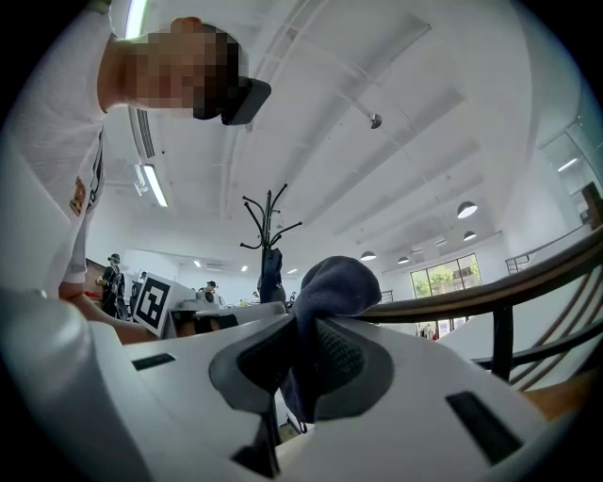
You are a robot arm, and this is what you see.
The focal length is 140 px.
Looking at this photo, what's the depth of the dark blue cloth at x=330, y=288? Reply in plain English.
The estimated depth of the dark blue cloth at x=330, y=288 from the camera is 0.3 feet.

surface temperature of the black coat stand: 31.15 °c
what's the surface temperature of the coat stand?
31.15 °c

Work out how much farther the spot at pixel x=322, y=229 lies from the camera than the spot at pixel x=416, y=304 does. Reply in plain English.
The spot at pixel x=322, y=229 is more remote from the camera than the spot at pixel x=416, y=304 by 16.4 feet.

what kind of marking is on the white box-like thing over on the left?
it has a square black and white marker printed on it, like a fiducial tag.

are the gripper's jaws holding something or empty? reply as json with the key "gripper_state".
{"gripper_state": "holding something"}

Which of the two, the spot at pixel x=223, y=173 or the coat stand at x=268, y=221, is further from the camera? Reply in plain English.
Depth comparison of the spot at pixel x=223, y=173 and the coat stand at x=268, y=221: the farther is the spot at pixel x=223, y=173.

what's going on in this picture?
a fisheye view of a gripper holding a dark blue cloth in a bright white room, with a person in a white t-shirt leaning in on the left and a coat stand behind.

